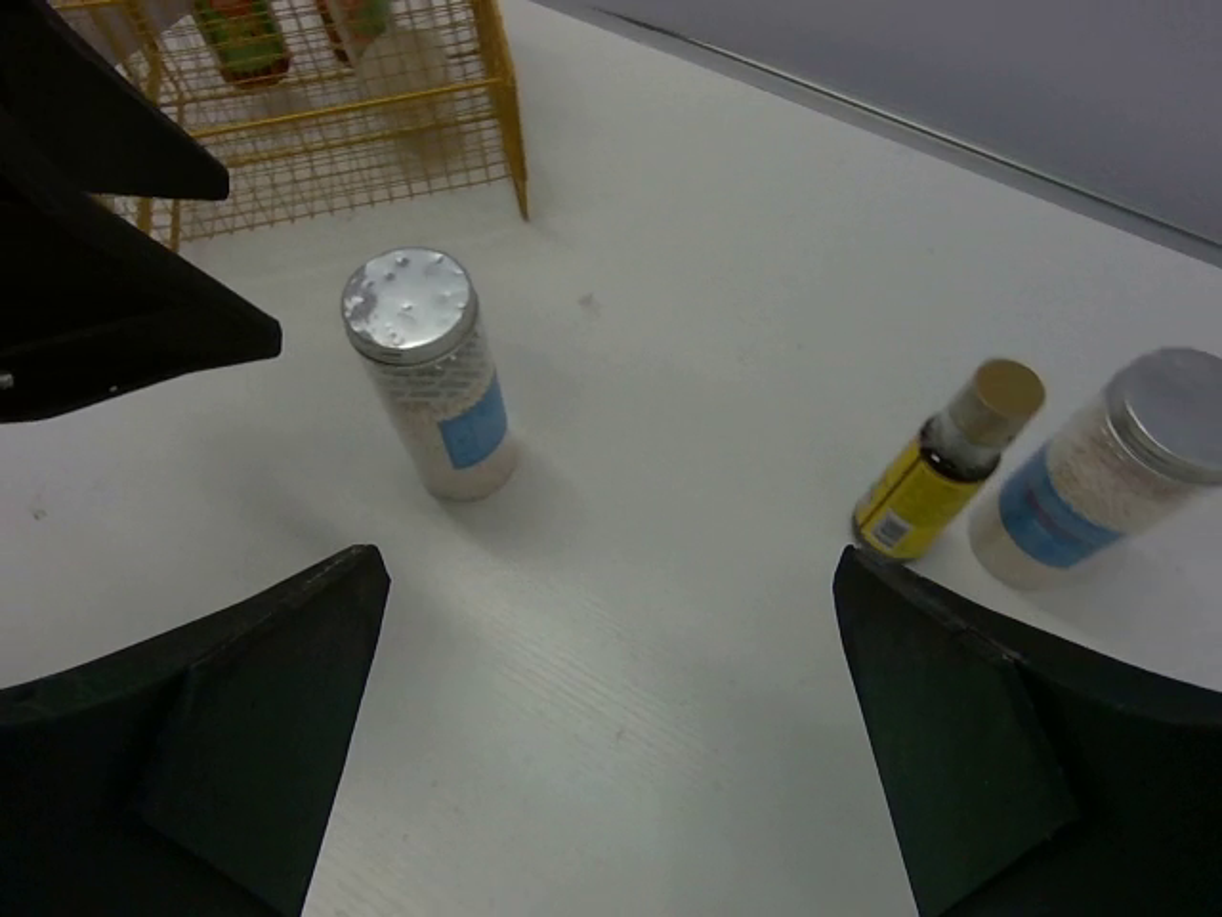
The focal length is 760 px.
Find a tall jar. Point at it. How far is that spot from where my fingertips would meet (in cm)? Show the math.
Where the fingertips would meet: at (604, 561), depth ≈ 14.9 cm
Tall jar: at (1138, 453), depth ≈ 29.2 cm
Forward = object depth − fingertip depth = 29.2 − 14.9 = 14.3 cm
Right of the fingertips ≈ 21.0 cm
Down from the fingertips ≈ -2.2 cm
Total distance = √(forward² + right² + down²) = √(14.3² + 21.0² + (-2.2)²) = 25.5 cm
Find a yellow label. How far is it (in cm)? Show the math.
Pixel: (913, 501)
Opposite edges: (881, 478), (943, 527)
Apparent span = √((943 − 881)² + (527 − 478)²) = 79 px
Physical span ≈ 3.7 cm
Distance from the camera = focal length × physical span ÷ apparent span = 760 × 3.7 ÷ 79 = 35.6 cm
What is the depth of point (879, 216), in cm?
53.5
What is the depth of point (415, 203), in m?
0.55
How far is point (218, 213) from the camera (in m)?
0.54
